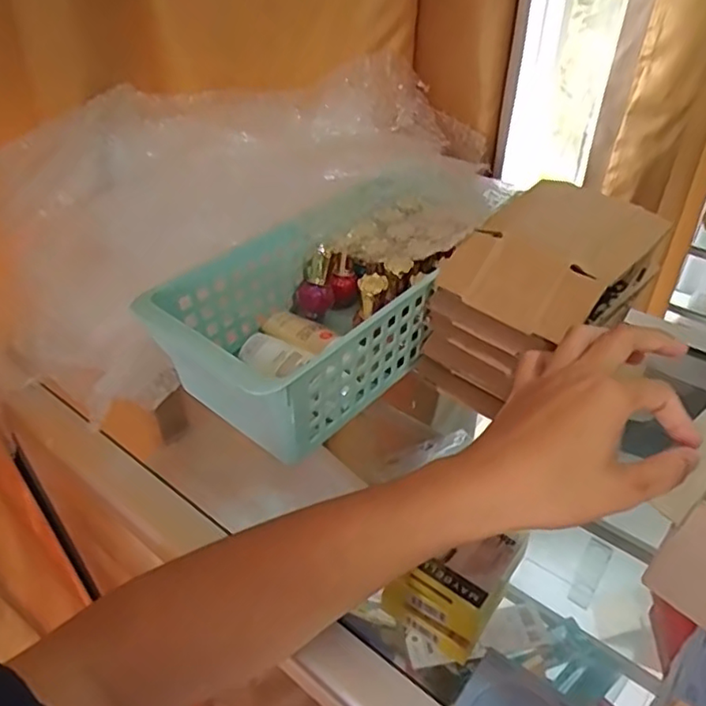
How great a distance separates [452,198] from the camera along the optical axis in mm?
513

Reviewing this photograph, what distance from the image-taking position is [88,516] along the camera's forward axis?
0.665 meters

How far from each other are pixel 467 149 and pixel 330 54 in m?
0.162

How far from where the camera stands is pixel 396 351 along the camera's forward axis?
433 millimetres

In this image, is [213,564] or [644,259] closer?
[213,564]

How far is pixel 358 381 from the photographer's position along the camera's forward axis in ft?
1.350

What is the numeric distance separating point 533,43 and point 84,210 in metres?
0.979

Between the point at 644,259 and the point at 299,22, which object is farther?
the point at 299,22

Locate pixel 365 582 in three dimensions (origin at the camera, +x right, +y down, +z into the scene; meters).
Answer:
(0.006, 0.108, 0.289)

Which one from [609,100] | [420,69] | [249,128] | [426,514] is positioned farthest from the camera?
[609,100]

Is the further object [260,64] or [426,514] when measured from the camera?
[260,64]

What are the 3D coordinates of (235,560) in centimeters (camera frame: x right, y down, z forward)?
(-5.7, 10.0, 29.7)

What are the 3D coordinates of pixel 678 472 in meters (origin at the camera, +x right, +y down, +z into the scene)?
(0.157, 0.058, 0.297)

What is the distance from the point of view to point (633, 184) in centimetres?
106.1

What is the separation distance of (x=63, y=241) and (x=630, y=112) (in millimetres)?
904

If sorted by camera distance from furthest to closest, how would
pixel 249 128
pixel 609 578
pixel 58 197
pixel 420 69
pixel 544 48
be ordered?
pixel 544 48, pixel 609 578, pixel 420 69, pixel 249 128, pixel 58 197

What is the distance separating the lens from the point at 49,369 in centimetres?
46.5

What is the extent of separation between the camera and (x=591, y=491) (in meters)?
0.285

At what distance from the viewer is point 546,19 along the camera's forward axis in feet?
3.718

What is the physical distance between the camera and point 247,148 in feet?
1.829

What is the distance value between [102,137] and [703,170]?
118.4 cm

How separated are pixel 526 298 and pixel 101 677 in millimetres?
306

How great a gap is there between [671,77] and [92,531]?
3.409ft
